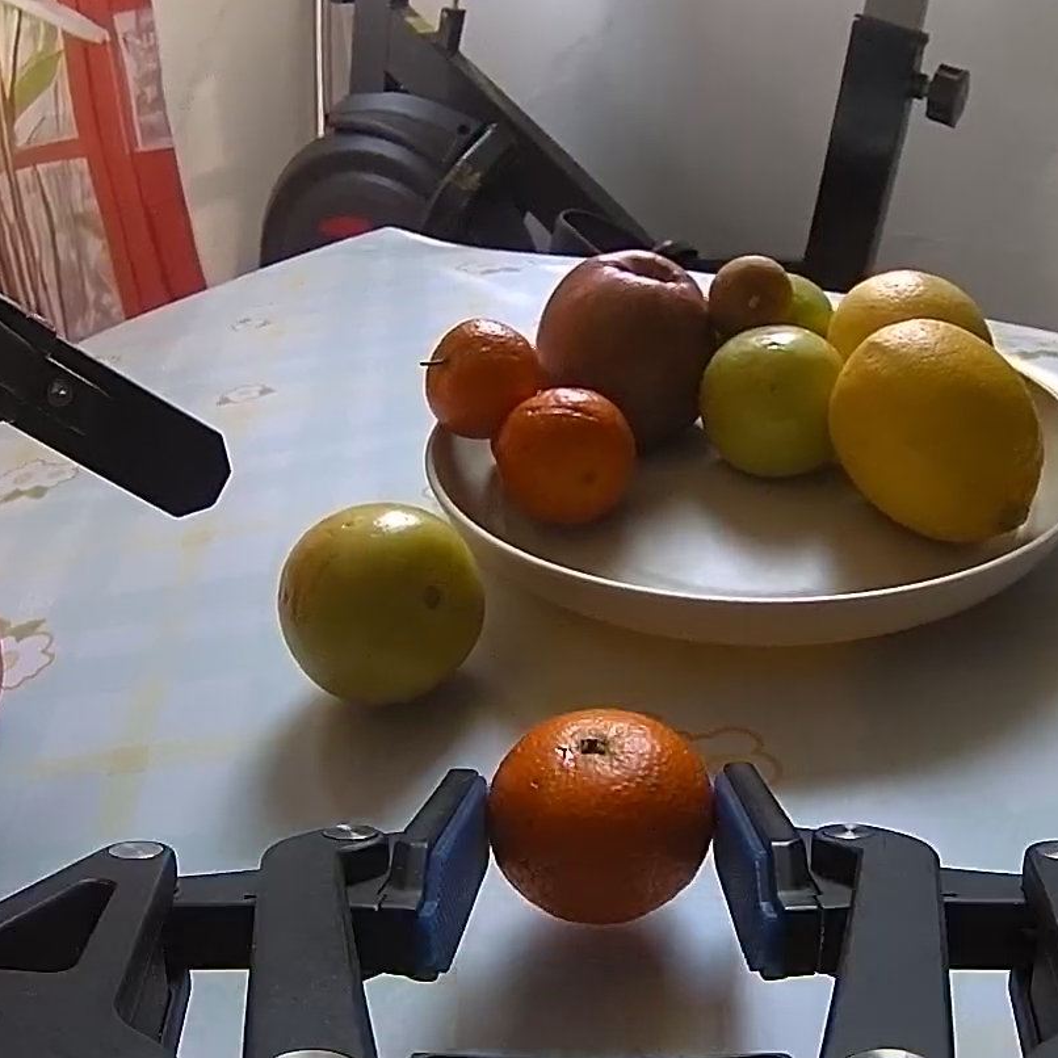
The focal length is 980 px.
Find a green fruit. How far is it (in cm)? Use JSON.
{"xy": [380, 584], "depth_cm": 20.5}
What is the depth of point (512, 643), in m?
0.242
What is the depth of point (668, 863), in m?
0.133
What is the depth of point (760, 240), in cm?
116.1
